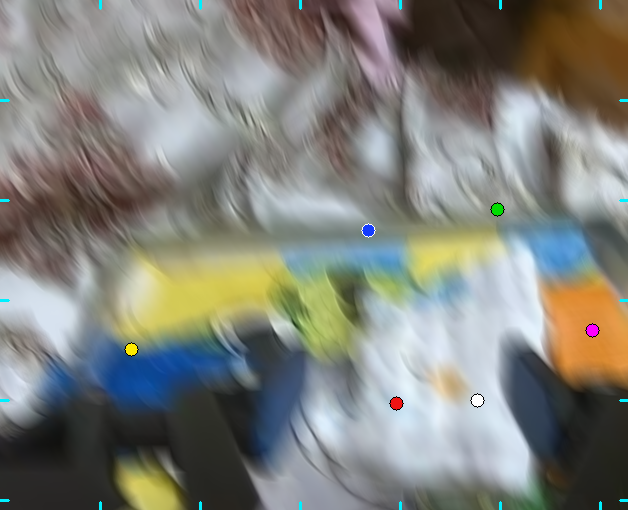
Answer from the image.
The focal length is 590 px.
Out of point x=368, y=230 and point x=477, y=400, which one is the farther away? point x=368, y=230
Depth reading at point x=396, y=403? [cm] 25.9
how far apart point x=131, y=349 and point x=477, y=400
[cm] 21.5
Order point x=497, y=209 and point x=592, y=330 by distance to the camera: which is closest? point x=592, y=330
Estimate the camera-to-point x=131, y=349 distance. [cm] 35.5
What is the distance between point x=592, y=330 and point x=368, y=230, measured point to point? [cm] 19.9
